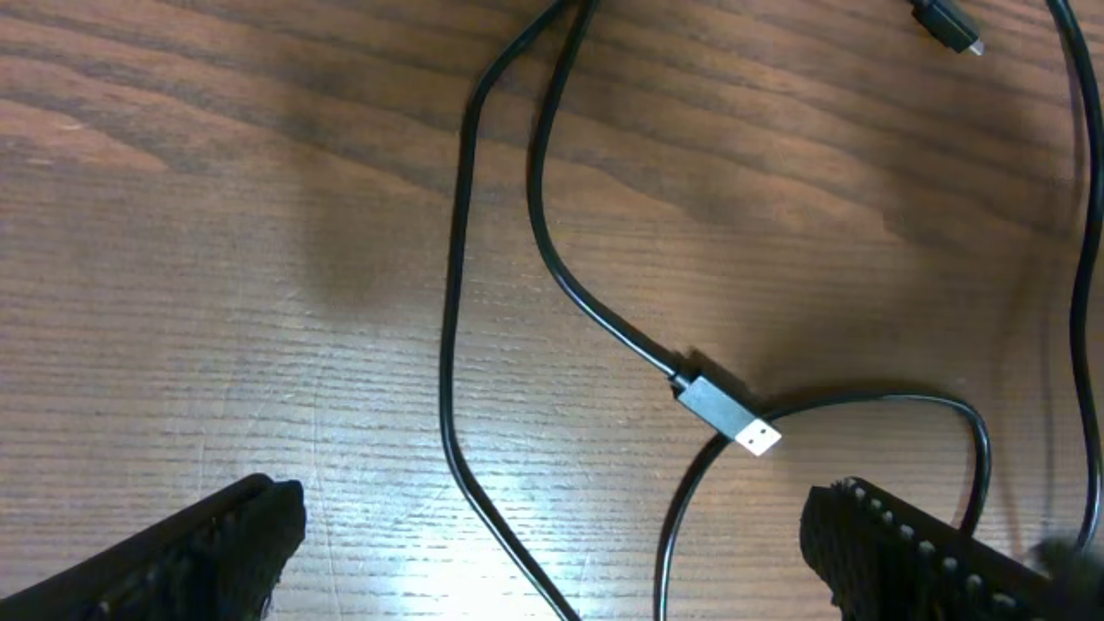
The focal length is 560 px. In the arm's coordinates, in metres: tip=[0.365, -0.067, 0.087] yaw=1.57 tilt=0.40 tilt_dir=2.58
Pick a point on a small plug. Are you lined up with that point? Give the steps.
Small plug: pixel (953, 26)
Going straight down, the gripper lands at: (490, 379)
Error right in the image ≈ 0.162 m
Error up in the image ≈ 0.123 m
Image right, in the arm's axes = (cos(yaw), sin(yaw)) = (cos(1.57), sin(1.57)) = (0.001, 1.000)
Image up, in the arm's axes = (-sin(yaw), cos(yaw)) = (-1.000, 0.001)
Move = error right * image right + error up * image up = 0.162 * (0.001, 1.000) + 0.123 * (-1.000, 0.001) = (-0.123, 0.162) m
Target = tip + move = (0.365, -0.067) + (-0.123, 0.162) = (0.242, 0.095) m
Distance to move = sqrt((-0.123)^2 + 0.162^2) = 0.203 m
Lined up (within 0.02 m)? 0.203 >= 0.02, so no
